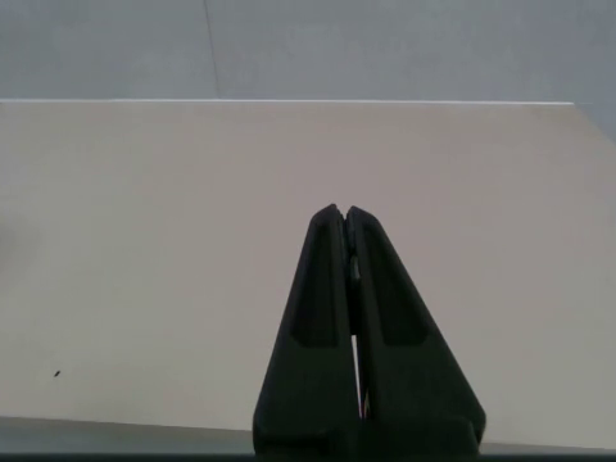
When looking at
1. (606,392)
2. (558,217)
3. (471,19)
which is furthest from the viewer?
(471,19)

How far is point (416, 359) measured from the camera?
0.071m

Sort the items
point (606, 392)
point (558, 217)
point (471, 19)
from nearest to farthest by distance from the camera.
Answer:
point (606, 392)
point (558, 217)
point (471, 19)

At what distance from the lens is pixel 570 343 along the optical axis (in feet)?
1.160

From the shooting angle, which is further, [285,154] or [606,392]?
[285,154]

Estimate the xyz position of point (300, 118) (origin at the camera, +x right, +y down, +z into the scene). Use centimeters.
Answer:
(-1.1, -16.9, 63.0)

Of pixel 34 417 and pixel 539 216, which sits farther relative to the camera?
pixel 539 216

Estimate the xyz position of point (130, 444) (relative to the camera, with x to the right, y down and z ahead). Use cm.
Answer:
(-13.1, 15.7, 30.8)

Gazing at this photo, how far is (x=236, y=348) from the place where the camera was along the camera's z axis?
0.364 metres

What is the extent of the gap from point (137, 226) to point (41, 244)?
0.341 ft

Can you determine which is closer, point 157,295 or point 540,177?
point 157,295

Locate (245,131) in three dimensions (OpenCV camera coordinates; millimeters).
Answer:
(-91, -145, 611)

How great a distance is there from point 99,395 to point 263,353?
0.135m

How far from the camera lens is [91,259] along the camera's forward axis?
1.455ft

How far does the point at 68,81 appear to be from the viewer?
0.727 meters

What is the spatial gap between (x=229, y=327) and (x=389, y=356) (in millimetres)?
325

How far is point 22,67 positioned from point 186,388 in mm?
676

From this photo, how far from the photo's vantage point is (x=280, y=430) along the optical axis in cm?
6.0

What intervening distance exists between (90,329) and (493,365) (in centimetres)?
35.5

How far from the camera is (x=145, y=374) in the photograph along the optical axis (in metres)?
0.350

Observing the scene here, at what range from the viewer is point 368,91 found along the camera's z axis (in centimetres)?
69.9

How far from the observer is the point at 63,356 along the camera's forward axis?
0.365 metres

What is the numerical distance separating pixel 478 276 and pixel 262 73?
49.4 centimetres
